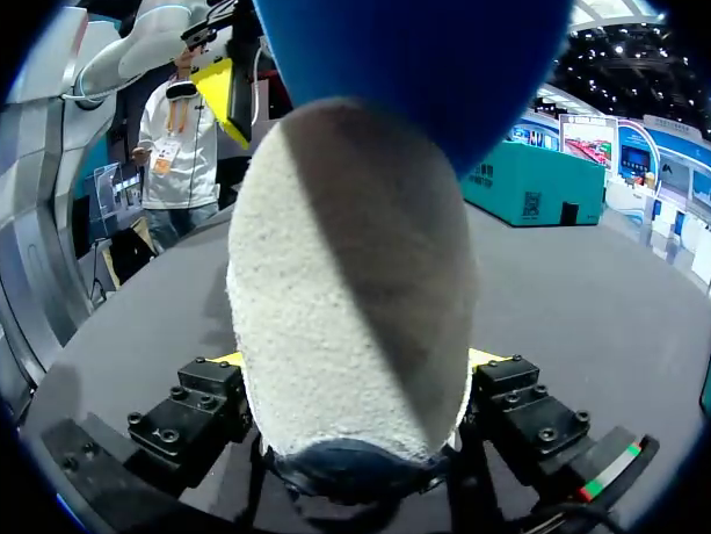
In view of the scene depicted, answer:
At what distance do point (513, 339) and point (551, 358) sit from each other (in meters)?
0.034

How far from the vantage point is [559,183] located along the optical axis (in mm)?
304

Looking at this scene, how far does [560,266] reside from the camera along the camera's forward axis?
22.1 centimetres

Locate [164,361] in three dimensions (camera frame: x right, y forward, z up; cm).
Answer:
(-14.6, 13.6, -7.4)

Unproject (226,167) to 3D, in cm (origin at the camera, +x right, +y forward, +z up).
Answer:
(-136.8, 219.8, 103.6)

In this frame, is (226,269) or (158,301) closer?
(158,301)

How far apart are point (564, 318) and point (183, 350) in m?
0.309

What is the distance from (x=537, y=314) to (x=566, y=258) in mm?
156

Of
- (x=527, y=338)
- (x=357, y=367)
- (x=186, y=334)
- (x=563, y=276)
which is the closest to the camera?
(x=357, y=367)

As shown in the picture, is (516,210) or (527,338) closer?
(527,338)

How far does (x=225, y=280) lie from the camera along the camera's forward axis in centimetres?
24.8

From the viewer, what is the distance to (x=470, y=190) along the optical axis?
47.6cm

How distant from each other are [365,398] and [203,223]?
0.588 metres

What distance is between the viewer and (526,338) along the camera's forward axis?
0.141 metres

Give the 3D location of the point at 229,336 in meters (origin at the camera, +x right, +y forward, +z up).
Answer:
(-0.097, 0.167, -0.054)

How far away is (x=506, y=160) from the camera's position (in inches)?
12.94

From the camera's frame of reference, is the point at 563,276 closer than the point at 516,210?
Yes

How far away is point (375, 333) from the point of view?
0.049 metres

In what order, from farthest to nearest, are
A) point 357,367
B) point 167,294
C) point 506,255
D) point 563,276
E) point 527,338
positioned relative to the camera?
point 506,255, point 167,294, point 563,276, point 527,338, point 357,367

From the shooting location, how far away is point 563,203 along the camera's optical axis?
32.1cm

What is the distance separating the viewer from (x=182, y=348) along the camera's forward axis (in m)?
0.151

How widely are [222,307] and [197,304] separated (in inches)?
1.28

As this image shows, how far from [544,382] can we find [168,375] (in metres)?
0.249
